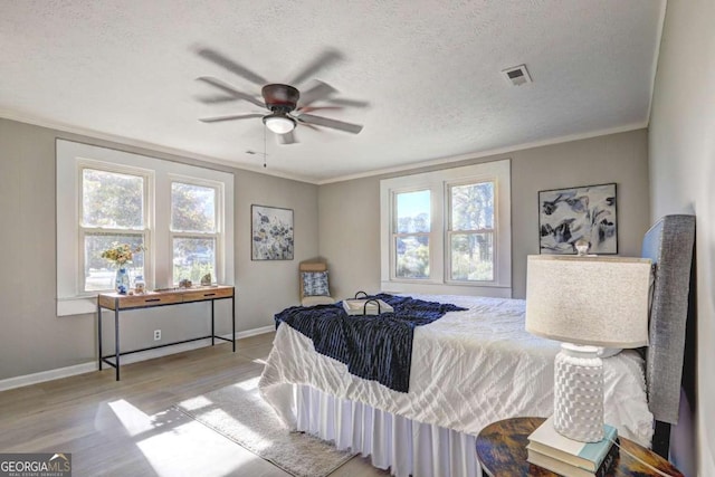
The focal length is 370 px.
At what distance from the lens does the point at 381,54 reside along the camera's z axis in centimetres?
240

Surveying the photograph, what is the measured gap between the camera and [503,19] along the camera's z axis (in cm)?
206

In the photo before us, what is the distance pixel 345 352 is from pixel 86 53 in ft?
8.16

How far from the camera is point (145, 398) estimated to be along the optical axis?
3.20 metres

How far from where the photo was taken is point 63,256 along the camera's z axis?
3.76 m

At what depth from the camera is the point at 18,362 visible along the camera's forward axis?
349 centimetres

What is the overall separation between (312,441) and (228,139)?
127 inches

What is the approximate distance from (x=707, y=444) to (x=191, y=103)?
362 centimetres

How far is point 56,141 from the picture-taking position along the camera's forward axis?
373 centimetres

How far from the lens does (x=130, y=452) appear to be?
7.69 ft

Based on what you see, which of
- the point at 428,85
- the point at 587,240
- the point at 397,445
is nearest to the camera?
the point at 397,445

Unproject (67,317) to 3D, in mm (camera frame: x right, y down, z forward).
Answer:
(-2954, 808, 3811)

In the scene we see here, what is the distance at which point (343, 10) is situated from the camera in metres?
1.97

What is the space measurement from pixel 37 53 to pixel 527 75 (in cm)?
328

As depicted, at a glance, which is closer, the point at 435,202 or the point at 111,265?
the point at 111,265

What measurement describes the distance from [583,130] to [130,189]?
16.6 ft

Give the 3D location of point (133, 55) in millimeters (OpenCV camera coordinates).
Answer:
(-1437, -1175, 2398)

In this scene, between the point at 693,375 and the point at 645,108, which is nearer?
the point at 693,375

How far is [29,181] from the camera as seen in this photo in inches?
141

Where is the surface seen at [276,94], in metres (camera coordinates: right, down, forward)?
(-0.59, -1.05, 2.71)

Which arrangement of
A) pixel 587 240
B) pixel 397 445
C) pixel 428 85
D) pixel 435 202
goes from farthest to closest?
pixel 435 202
pixel 587 240
pixel 428 85
pixel 397 445

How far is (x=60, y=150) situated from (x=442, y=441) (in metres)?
4.33

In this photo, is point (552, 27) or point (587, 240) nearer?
point (552, 27)
